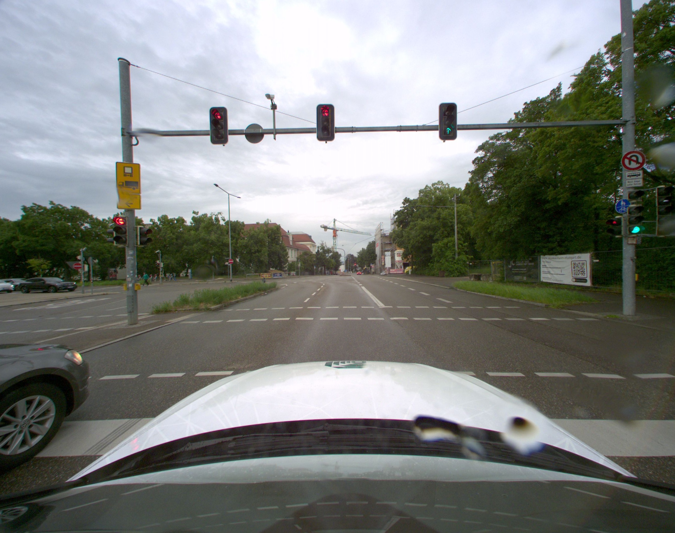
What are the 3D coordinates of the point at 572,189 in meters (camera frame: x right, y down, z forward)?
(12.00, -3.88, 13.17)

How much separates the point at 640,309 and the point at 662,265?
452 centimetres

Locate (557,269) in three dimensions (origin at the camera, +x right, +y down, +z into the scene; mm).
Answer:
(13215, 255, 15509)

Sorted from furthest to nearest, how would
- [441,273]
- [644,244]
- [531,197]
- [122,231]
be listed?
[122,231] → [441,273] → [531,197] → [644,244]

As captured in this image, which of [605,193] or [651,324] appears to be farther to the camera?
[605,193]

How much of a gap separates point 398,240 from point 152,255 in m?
52.1

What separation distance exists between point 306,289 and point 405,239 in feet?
86.9

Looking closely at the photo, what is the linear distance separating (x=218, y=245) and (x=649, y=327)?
5402 cm

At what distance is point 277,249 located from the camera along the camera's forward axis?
190 ft

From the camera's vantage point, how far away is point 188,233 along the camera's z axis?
57.4m

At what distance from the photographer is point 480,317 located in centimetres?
759

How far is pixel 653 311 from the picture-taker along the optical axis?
7.74m

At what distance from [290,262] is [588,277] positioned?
62.0m

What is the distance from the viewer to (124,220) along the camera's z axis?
58.0m

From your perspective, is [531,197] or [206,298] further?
[531,197]

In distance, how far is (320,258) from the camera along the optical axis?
78423mm

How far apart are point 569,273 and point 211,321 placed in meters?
18.5

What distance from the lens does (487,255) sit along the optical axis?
2014cm

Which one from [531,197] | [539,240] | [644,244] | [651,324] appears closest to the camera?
[651,324]

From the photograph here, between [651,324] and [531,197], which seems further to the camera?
[531,197]

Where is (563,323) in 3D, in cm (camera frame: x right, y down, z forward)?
(592, 156, 675)

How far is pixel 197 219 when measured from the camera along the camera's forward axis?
190ft

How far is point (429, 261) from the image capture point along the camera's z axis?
42.6 metres
